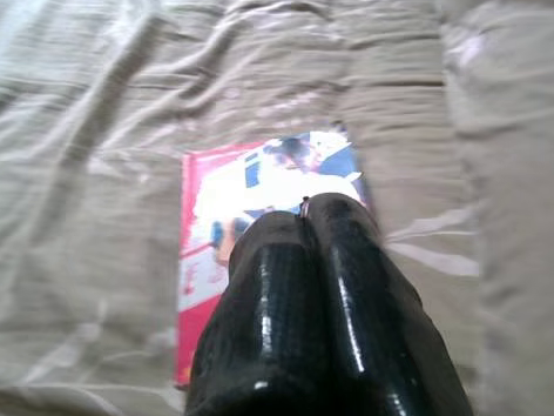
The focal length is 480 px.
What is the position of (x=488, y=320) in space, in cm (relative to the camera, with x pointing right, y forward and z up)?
(11.7, 25.5, -6.2)

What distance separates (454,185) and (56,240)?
319 millimetres

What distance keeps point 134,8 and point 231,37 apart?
0.470 feet

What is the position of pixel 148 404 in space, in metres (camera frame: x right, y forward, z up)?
(-0.081, 0.295, -0.124)

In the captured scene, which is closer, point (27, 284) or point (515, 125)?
point (515, 125)

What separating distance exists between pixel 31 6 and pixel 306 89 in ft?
1.29

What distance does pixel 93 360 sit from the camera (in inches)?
12.40

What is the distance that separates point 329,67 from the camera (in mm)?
485

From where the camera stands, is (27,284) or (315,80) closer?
(27,284)

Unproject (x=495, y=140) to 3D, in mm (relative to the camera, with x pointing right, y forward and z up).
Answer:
(144, 303, 44)

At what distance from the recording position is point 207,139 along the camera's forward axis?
437 millimetres

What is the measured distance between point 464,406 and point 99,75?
517mm

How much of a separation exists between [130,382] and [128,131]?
242 mm

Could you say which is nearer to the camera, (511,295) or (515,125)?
(511,295)

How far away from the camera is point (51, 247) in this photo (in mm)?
375

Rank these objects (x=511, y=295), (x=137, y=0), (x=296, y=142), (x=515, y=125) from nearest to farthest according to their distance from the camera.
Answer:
(x=511, y=295)
(x=515, y=125)
(x=296, y=142)
(x=137, y=0)

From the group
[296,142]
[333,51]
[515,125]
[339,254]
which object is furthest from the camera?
[333,51]

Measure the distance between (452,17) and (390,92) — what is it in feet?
0.28

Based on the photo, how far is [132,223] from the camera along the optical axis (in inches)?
15.04

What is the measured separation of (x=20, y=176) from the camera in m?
0.43

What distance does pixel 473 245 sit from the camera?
32.7 cm

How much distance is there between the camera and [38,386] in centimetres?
31.0

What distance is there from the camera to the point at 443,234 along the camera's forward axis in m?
0.34
